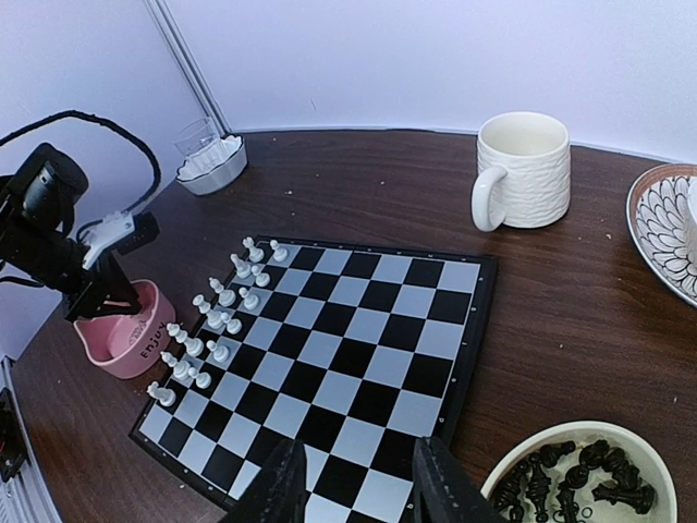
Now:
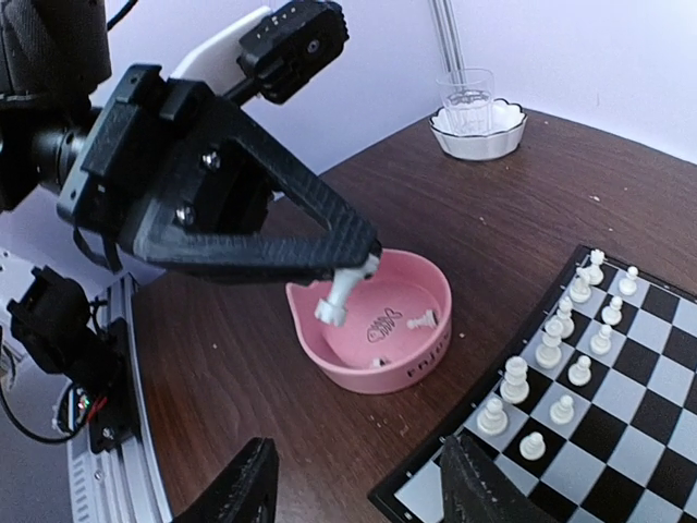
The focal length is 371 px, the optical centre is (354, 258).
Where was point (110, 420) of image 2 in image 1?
[9, 454]
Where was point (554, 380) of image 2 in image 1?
[221, 335]
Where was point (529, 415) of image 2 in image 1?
[204, 361]
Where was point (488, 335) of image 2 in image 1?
[195, 318]
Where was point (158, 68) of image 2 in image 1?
moved
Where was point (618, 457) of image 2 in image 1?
[258, 374]
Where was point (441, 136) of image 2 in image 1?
[182, 183]
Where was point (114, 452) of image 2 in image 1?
[17, 477]
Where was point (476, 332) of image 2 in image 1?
[189, 319]
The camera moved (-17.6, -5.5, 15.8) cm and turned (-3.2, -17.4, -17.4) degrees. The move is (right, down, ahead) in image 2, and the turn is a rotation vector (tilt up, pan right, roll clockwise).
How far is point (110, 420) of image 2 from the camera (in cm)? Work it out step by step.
In image 1: (9, 454)
Lens distortion: too large to triangulate
Depth by eye ≈ 30.6 cm
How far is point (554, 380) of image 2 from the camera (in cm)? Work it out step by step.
In image 1: (221, 335)
Lens distortion: too large to triangulate
Depth by eye ≈ 22.0 cm
